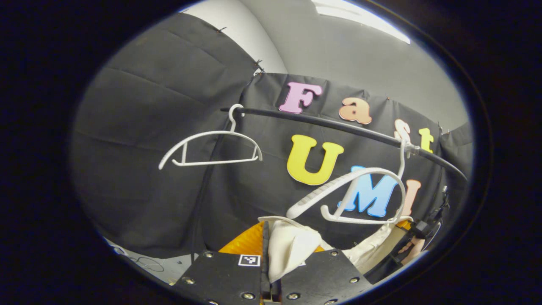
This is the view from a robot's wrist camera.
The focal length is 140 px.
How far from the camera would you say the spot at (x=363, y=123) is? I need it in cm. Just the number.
76.9
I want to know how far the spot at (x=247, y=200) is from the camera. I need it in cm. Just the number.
83.4
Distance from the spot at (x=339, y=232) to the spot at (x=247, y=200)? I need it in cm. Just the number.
63.6
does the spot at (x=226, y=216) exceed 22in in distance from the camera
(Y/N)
Y.
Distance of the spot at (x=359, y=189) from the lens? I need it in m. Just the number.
0.660
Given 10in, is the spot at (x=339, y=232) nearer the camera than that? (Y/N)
N.
